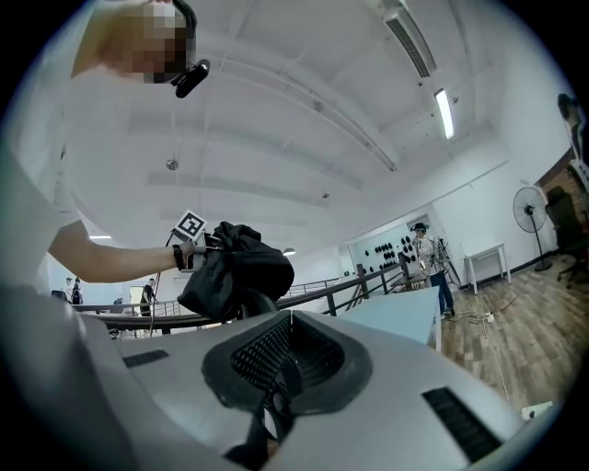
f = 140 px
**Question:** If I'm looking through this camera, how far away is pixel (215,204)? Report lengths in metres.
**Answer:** 3.60 m

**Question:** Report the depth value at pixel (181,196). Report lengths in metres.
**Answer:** 2.91 m

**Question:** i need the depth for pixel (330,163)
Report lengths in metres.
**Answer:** 3.02 m

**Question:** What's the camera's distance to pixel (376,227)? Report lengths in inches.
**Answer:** 147 in

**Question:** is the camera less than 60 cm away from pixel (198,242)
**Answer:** Yes

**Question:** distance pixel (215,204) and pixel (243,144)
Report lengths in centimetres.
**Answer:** 214 cm

